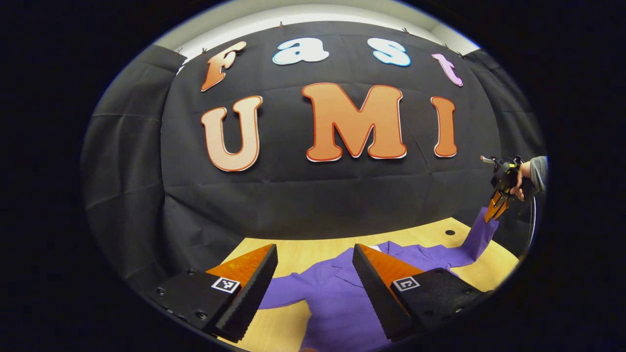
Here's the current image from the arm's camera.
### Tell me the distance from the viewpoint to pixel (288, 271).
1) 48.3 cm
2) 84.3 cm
1

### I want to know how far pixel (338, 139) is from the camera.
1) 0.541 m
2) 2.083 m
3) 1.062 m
1

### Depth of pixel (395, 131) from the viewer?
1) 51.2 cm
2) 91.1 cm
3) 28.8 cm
1

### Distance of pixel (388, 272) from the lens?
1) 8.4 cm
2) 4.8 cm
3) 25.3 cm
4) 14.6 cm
1

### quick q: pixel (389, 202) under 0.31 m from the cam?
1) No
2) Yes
1

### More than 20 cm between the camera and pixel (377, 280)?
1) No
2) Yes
1

